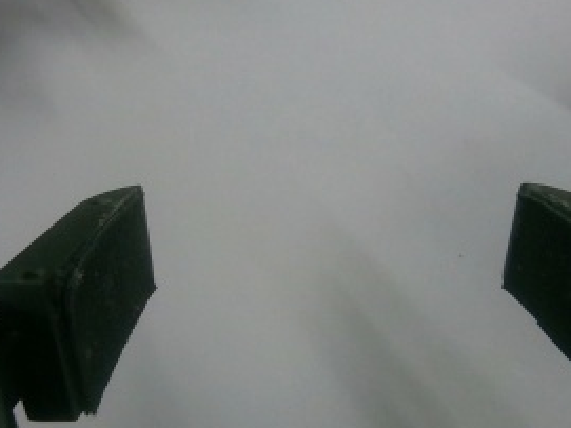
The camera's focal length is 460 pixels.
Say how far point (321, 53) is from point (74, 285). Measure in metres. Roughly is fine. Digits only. 0.23
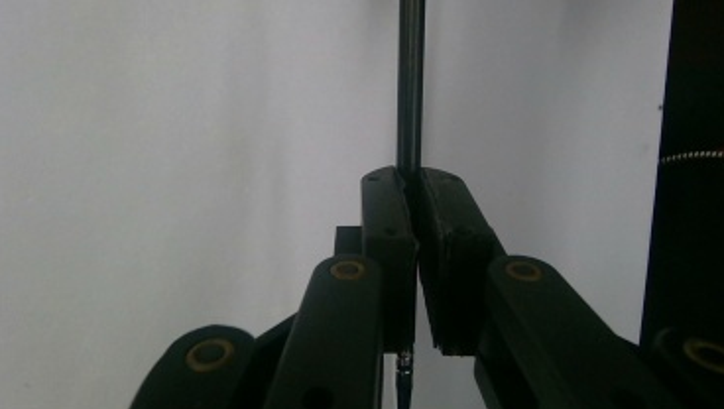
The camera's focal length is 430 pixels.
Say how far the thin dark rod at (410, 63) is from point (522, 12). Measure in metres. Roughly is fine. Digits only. 0.10
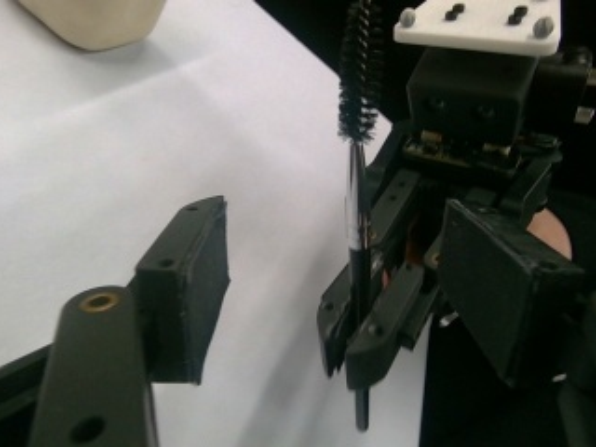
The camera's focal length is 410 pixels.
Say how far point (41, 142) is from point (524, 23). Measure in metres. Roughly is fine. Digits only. 0.22
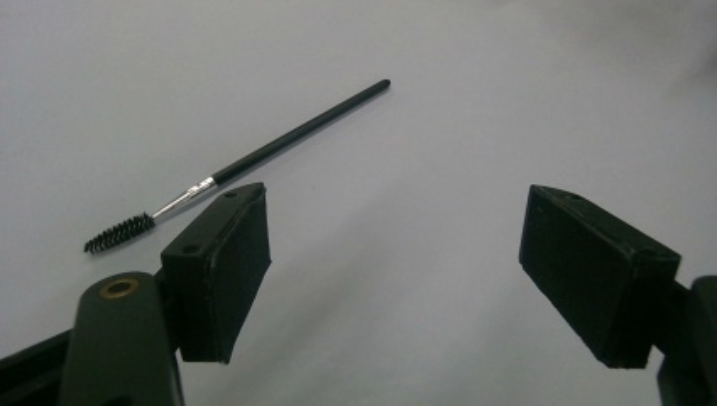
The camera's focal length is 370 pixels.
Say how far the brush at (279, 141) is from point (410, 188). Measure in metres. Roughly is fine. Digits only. 0.07
